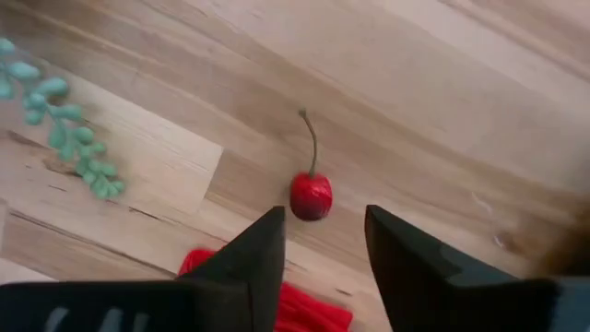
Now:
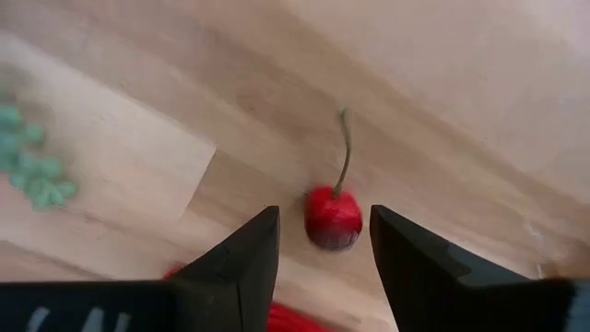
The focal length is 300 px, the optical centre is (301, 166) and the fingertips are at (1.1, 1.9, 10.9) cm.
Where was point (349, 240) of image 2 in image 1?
[323, 212]
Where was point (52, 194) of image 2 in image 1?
[109, 188]
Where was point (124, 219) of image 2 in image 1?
[158, 209]
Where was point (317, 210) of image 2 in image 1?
[298, 190]
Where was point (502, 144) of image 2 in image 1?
[437, 131]
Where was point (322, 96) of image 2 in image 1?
[294, 103]
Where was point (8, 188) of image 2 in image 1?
[80, 185]
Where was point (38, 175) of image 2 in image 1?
[100, 176]
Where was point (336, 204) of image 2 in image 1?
[311, 183]
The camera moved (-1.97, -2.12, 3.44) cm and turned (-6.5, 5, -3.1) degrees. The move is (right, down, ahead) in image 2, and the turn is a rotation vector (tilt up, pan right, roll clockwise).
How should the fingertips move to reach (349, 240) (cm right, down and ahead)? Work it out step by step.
In image 1: (323, 212)
Lens distortion: small
Corrected for the turn = (323, 212) rotated by (6.5, -5, 3.1) degrees = (295, 178)
Disparity in y = 178 - 240 = -62 px
Pixels from centre = 178 - 166 = 12 px
Depth = (focal length * move down - pixels from centre * move ahead) / disparity = (300 * (-2.12) - 12 * 3.44) / (-62) = (-636 - 41.28) / (-62) = -677.28 / (-62) = 10.9 cm
Right of the camera = (x - centre x) * depth / focal length = (349 - 301) * 10.9 / 300 = 1.7 cm
Down from the camera = (y - centre y) * depth / focal length = (240 - 166) * 10.9 / 300 = 2.7 cm
Offset = (right, down, depth) - fingertips = (1.7, 2.7, 10.9) - (1.1, 1.9, 10.9) = (0.6, 0.8, 0.0) cm
Is that point where the fingertips would close? yes
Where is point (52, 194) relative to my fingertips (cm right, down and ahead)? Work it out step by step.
In image 1: (109, 188)
Lens distortion: small
Corrected for the turn = (109, 188) rotated by (6.5, -5, 3.1) degrees = (70, 142)
Disparity in y = 142 - 194 = -52 px
Pixels from centre = 142 - 166 = -24 px
Depth = (focal length * move down - pixels from centre * move ahead) / disparity = (300 * (-2.12) - (-24) * 3.44) / (-52) = (-636 - (-82.56)) / (-52) = -553.44 / (-52) = 10.6 cm
Right of the camera = (x - centre x) * depth / focal length = (52 - 301) * 10.6 / 300 = -8.8 cm
Down from the camera = (y - centre y) * depth / focal length = (194 - 166) * 10.6 / 300 = 1.0 cm
Offset = (right, down, depth) - fingertips = (-8.8, 1.0, 10.6) - (1.1, 1.9, 10.9) = (-9.9, -0.9, -0.3) cm
Is that point where the fingertips would close? no
